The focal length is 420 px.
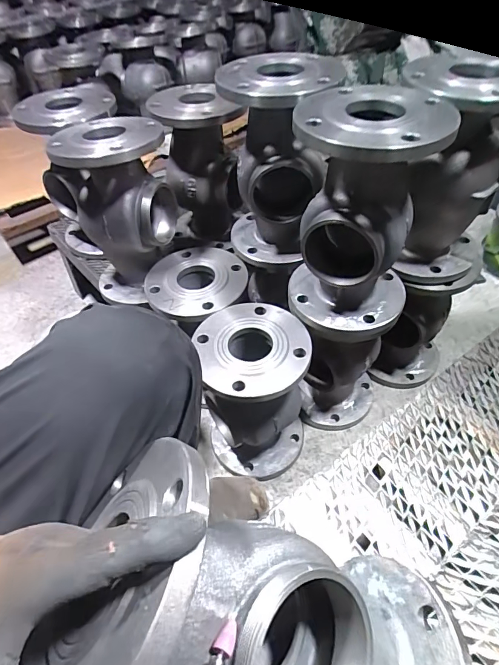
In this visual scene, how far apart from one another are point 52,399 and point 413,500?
456 mm

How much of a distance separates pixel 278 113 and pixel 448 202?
0.28 meters

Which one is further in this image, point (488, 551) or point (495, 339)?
point (495, 339)

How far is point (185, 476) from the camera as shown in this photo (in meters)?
0.25

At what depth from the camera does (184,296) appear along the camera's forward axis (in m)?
0.70

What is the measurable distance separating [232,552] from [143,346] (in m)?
0.15

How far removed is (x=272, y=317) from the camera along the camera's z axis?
25.65 inches

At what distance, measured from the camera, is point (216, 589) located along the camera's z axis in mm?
260

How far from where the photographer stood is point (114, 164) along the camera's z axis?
2.025 ft

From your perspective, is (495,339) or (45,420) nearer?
(45,420)

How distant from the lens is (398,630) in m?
0.36

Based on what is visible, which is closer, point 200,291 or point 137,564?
point 137,564

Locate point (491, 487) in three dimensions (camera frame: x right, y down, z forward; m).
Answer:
(0.312, 0.200, 0.542)

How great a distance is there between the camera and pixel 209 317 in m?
0.67

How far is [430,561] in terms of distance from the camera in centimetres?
48.7

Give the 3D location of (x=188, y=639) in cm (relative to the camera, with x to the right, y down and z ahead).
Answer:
(-3.6, 17.9, 24.5)

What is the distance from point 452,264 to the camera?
2.260 feet

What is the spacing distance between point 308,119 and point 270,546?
425 mm

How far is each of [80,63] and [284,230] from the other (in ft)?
3.27

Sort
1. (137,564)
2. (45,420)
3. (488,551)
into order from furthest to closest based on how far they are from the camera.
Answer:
(488,551)
(45,420)
(137,564)

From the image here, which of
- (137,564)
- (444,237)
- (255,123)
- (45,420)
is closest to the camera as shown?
(137,564)

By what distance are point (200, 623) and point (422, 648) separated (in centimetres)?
20.7

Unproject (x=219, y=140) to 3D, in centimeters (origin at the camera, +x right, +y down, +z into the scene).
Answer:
(-5.4, -34.8, 76.2)
